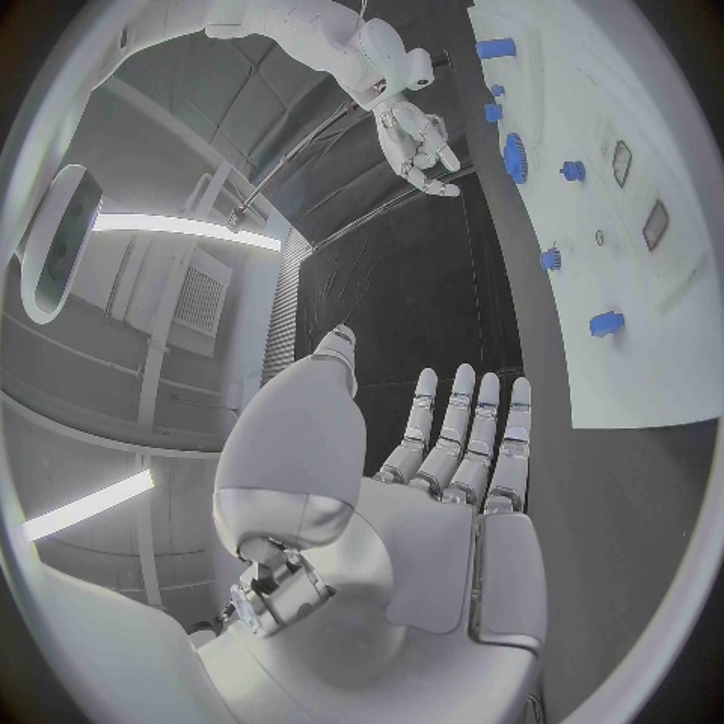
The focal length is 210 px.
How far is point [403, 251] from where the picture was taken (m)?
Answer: 1.00
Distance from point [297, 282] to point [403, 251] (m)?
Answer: 1.05
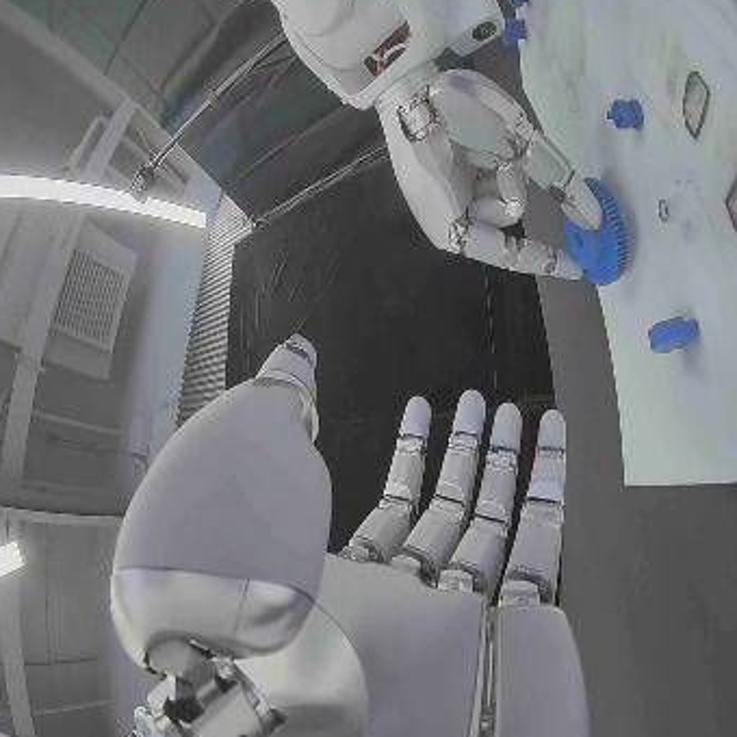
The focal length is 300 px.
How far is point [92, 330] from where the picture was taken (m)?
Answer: 1.74
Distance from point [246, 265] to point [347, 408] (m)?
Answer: 1.00
